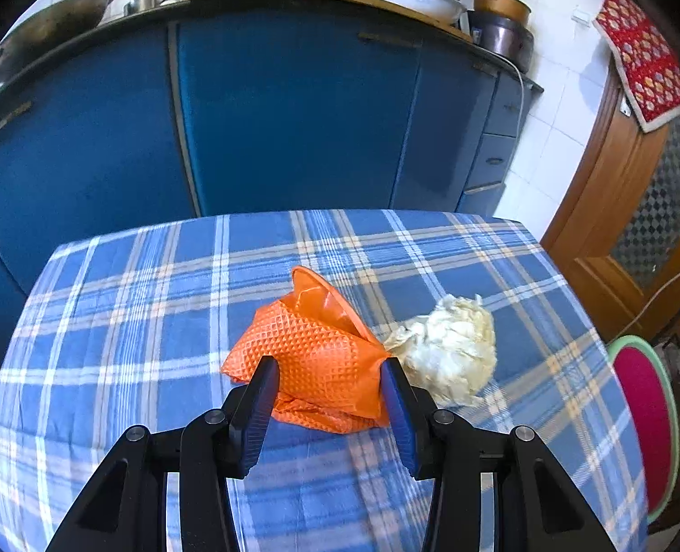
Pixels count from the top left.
(1) What is the depth value of the blue plaid tablecloth @ [127, 326]?
a: 14.9 centimeters b: 21.7 centimeters
Solution: a: 14.9 centimeters
(2) Let me know the depth of the crumpled white tissue wad @ [449, 346].
a: 11.7 centimeters b: 5.7 centimeters
Solution: a: 11.7 centimeters
(3) For the log: distance between the point at [388, 315] and the blue plaid tablecloth @ [127, 326]?
a: 27.5 centimeters b: 18.0 centimeters
Solution: b: 18.0 centimeters
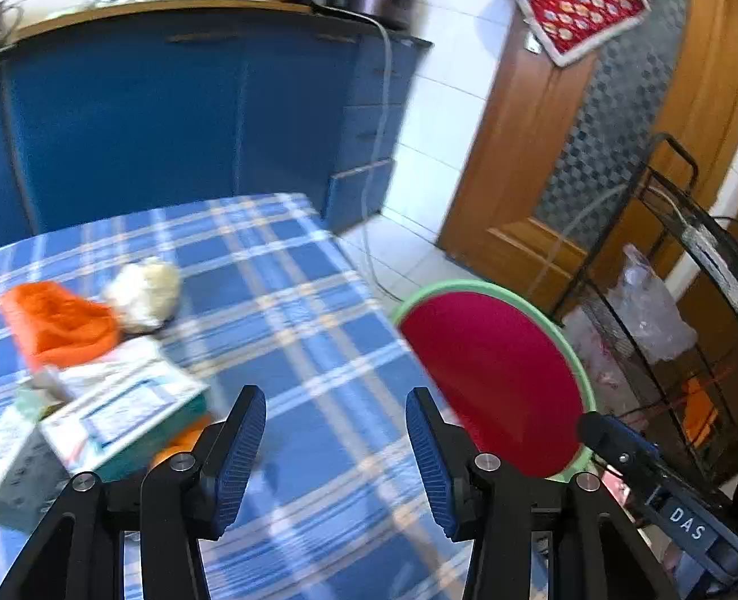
(4) What is the depth value of the orange plastic bag @ [58, 324]?
a: 15.3 centimeters b: 10.3 centimeters
Solution: a: 15.3 centimeters
(5) Let me know the depth of the white crumpled wad @ [146, 288].
a: 20.4 centimeters b: 39.5 centimeters
Solution: a: 20.4 centimeters
(6) For the log: distance between the blue plaid tablecloth @ [302, 347] and the point at [228, 555]?
a: 33.2 centimeters b: 70.7 centimeters c: 15.6 centimeters
Solution: c: 15.6 centimeters
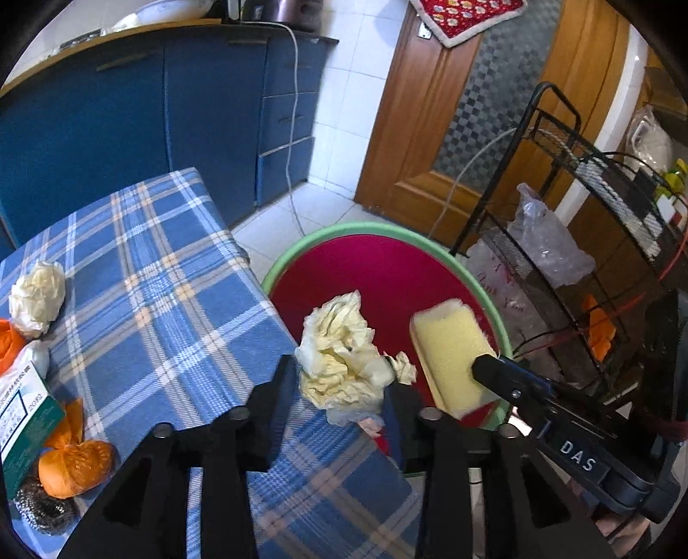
(7) What is the depth value of the blue checked tablecloth @ [151, 280]?
a: 16.8 centimeters b: 30.4 centimeters
Solution: a: 16.8 centimeters
(8) Let me know the depth of the point at [235, 415].
a: 4.1 centimeters b: 7.4 centimeters
Solution: b: 7.4 centimeters
(9) For the log: distance between the crumpled paper wad @ [339, 366] and the blue checked tablecloth @ [151, 280]?
a: 33.2 centimeters b: 8.0 centimeters c: 16.3 centimeters d: 67.5 centimeters
Solution: c: 16.3 centimeters
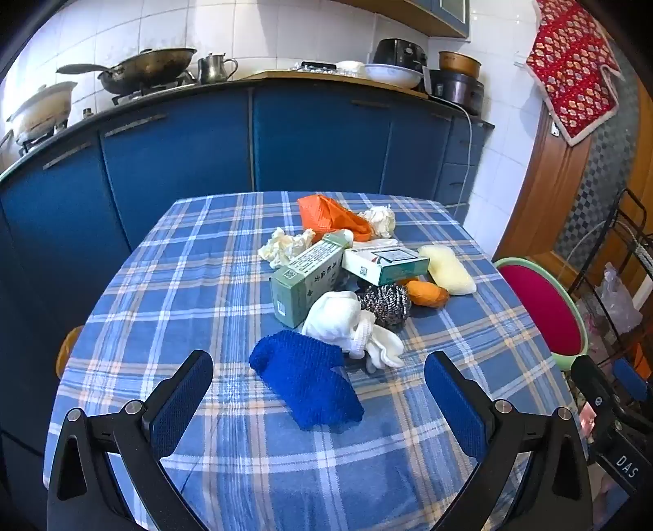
(10) What is the depth value of the pale sponge @ [447, 268]?
a: 47.1 centimeters b: 28.1 centimeters c: 16.8 centimeters
Solution: b: 28.1 centimeters
(11) Let me know the depth of the point at [158, 333].
a: 36.1 centimeters b: 21.7 centimeters c: 60.3 centimeters
Solution: b: 21.7 centimeters
(12) For the log: distance between the pale sponge @ [447, 268] and the orange bag @ [330, 216]?
a: 4.8 centimeters b: 7.1 centimeters c: 10.5 centimeters d: 15.5 centimeters
Solution: d: 15.5 centimeters
